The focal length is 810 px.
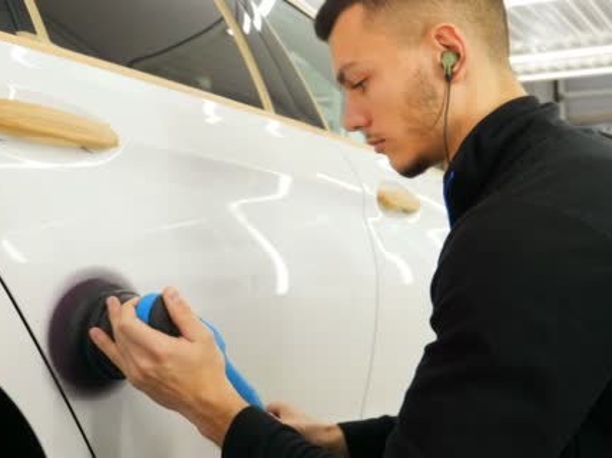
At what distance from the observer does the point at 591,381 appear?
907mm

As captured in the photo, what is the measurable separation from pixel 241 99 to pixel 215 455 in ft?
2.15

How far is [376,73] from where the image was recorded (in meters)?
1.24

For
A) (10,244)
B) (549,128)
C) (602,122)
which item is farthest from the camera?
(602,122)

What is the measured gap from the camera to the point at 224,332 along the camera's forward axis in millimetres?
1207

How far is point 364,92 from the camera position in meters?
1.27

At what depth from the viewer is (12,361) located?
2.90ft

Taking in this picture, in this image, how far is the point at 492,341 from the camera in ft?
2.87

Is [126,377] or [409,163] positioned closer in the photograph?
[126,377]

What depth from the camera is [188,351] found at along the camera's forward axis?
103cm

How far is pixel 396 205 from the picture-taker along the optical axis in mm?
1909

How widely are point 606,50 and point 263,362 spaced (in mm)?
7522

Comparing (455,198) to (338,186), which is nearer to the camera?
(455,198)

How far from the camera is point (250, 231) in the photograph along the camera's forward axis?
1307 millimetres

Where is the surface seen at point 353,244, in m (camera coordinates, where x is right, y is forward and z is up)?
(0.09, 1.64, -0.03)

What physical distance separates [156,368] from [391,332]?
83cm

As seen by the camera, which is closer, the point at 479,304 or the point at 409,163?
the point at 479,304

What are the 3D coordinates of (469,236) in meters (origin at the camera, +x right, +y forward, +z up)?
(0.19, 0.95, -0.01)

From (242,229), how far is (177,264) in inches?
7.4

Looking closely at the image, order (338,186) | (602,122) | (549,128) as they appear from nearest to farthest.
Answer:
(549,128), (338,186), (602,122)

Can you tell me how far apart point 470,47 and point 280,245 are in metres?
0.44

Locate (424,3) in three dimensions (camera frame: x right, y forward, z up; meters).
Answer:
(0.18, 1.23, 0.34)

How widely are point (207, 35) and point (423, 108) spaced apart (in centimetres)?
52
